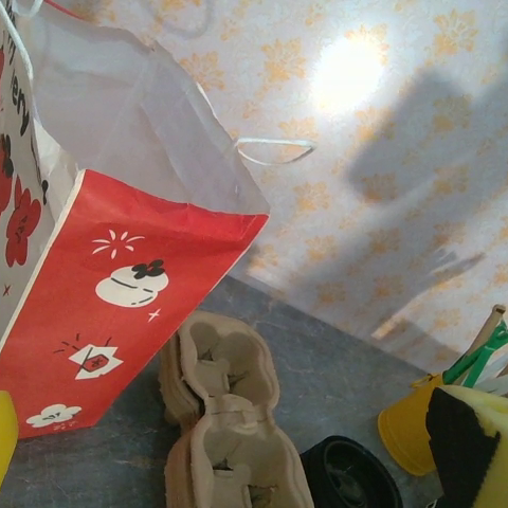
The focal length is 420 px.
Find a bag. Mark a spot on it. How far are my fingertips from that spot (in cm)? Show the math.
Where the fingertips would meet: at (221, 409), depth ≈ 9.4 cm
Bag: at (107, 200), depth ≈ 17.0 cm
Ahead = object depth - fingertip depth = 17.0 - 9.4 = 7.6 cm
Right of the fingertips ≈ -4.6 cm
Down from the fingertips ≈ -5.7 cm
Straight-line distance = √(ahead² + right² + down²) = √(7.6² + (-4.6)² + (-5.7)²) = 10.6 cm
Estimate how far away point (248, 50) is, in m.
0.474
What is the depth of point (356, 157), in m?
0.549
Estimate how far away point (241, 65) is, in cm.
48.4
